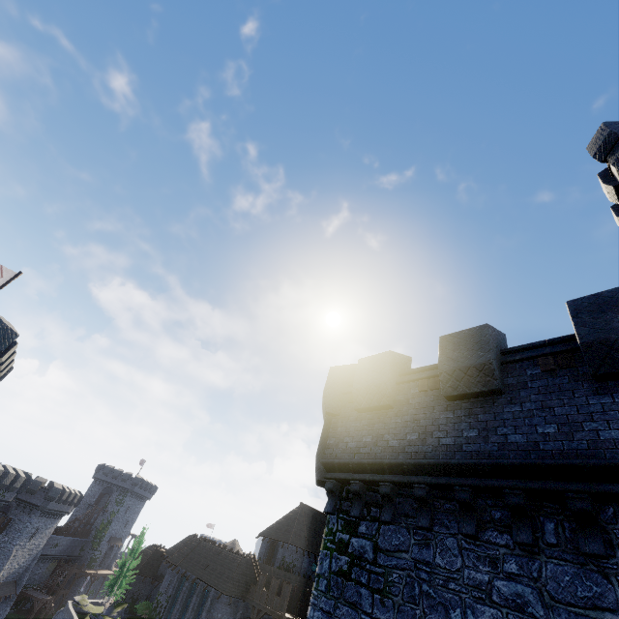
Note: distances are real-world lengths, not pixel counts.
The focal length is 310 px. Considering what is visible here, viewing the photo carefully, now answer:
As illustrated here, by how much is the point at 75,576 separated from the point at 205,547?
40289 mm

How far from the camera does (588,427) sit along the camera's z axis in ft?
18.8

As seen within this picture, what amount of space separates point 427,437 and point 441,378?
1540 millimetres

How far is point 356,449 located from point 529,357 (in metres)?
5.22

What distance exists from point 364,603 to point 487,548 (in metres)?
3.14

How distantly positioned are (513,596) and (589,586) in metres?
1.20

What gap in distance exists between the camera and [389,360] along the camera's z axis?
32.3ft

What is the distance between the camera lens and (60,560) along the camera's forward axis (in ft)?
189

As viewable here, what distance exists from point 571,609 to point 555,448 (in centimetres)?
239

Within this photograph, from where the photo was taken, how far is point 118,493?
2783 inches

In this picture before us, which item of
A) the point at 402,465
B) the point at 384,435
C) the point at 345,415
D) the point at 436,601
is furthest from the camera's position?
the point at 345,415

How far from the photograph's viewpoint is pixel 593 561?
16.5ft

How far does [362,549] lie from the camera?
7777 millimetres

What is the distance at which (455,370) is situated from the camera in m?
7.91

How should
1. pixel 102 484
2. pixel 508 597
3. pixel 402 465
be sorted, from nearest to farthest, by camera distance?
1. pixel 508 597
2. pixel 402 465
3. pixel 102 484

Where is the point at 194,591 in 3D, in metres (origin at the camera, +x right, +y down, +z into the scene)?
(-12.87, 31.66, 34.75)

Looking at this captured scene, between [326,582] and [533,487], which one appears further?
[326,582]

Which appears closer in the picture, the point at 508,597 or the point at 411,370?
the point at 508,597

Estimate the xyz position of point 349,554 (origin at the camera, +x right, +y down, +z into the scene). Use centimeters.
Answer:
(103, 628, 793)

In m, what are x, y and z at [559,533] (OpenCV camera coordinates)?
(4.45, 3.98, 5.50)

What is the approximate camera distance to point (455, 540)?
654 cm

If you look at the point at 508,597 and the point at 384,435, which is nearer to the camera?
the point at 508,597

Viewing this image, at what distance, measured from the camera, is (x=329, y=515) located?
9.21 m
